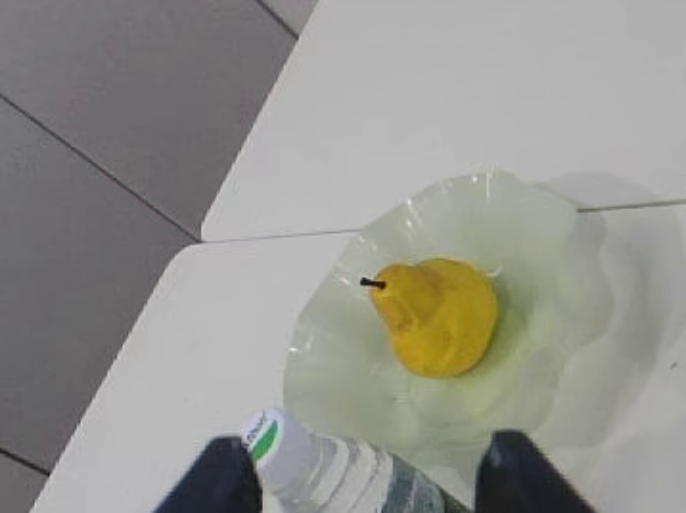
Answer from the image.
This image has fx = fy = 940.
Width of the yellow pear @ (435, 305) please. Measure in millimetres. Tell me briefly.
Best guess: 68 millimetres.
